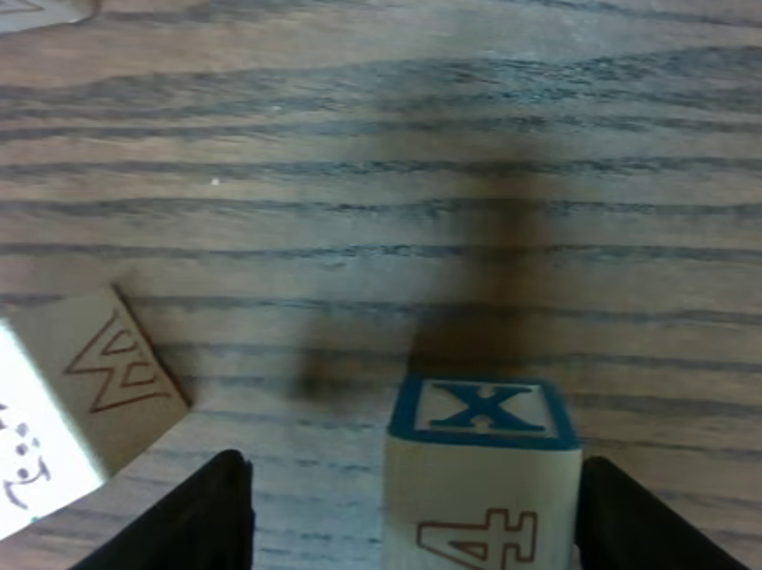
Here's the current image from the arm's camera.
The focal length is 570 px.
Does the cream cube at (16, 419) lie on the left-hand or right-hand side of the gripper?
left

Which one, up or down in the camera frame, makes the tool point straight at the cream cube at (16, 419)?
up

